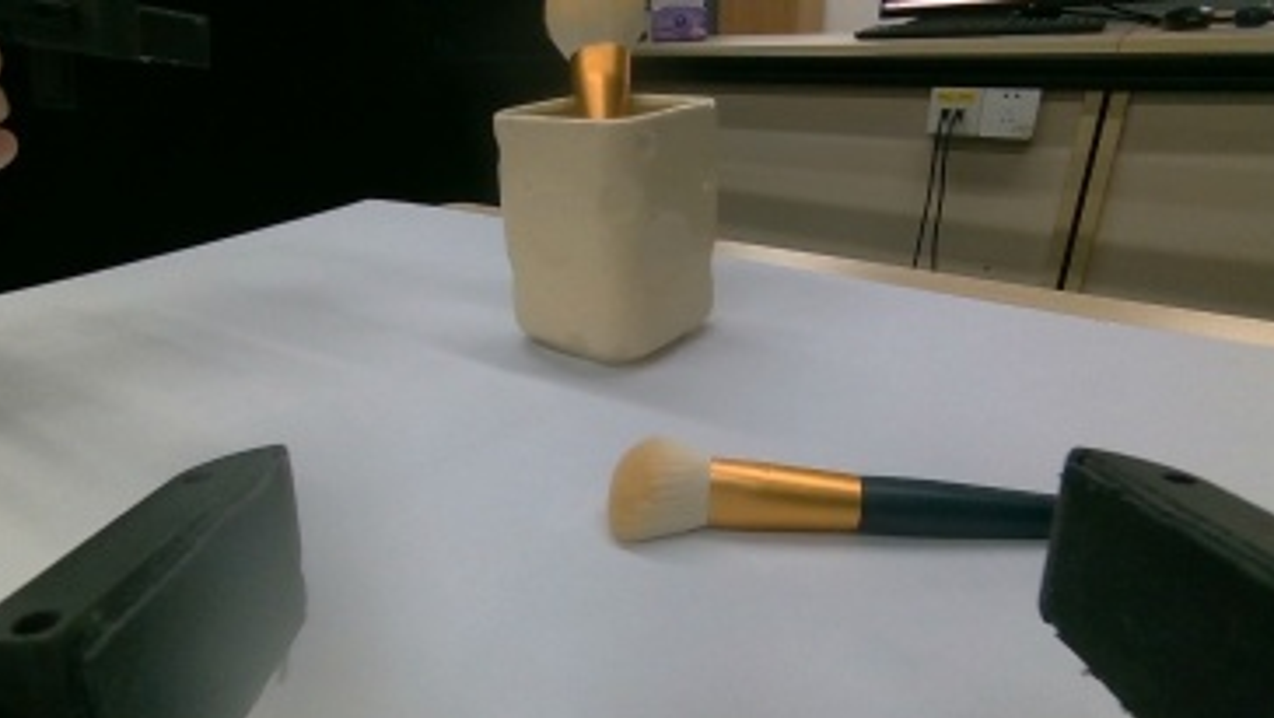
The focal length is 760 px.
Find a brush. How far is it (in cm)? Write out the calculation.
Pixel: (680, 492)
Endpoints: (610, 490), (998, 487)
Apparent span = sqrt((998 - 610)^2 + (490 - 487)^2) = 388 px
Physical span: about 12.0 cm
Depth = focal length * physical span / apparent span = 760 * 12.0 / 388 = 23.5 cm
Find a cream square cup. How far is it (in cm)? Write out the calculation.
Pixel: (603, 180)
Endpoints: (605, 122), (616, 363)
Apparent span = sqrt((616 - 605)^2 + (363 - 122)^2) = 241 px
Physical span: about 10.4 cm
Depth = focal length * physical span / apparent span = 760 * 10.4 / 241 = 32.8 cm
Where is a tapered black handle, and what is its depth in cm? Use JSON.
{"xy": [915, 506], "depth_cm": 22.9}
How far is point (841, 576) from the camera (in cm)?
22.1
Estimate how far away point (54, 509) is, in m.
0.28
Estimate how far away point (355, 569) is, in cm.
23.8
